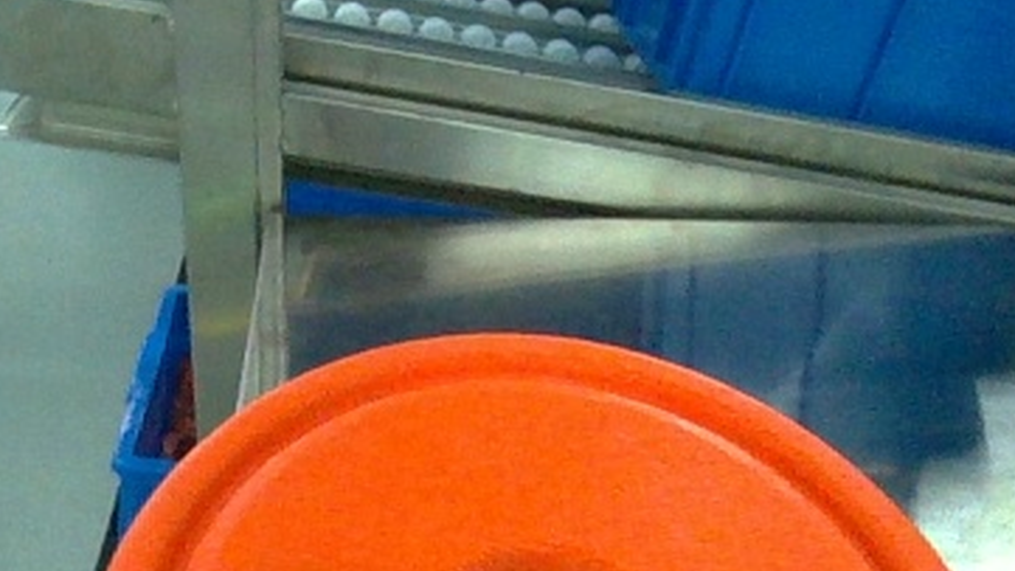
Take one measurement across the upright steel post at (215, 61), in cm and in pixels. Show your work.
Physical span ~ 6.3 cm
Opposite edges: (176, 61), (280, 61)
Apparent span = 280 - 176 = 104 px
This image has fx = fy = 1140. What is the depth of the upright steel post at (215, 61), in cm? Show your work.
Distance from the camera = focal length * physical span / apparent span = 1140 * 6.3 / 104 = 69.1 cm
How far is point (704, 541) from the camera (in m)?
0.065
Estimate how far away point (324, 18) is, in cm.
92.1
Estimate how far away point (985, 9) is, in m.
0.769
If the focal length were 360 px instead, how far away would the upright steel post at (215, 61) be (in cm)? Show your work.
Distance from the camera = focal length * physical span / apparent span = 360 * 6.3 / 104 = 21.8 cm
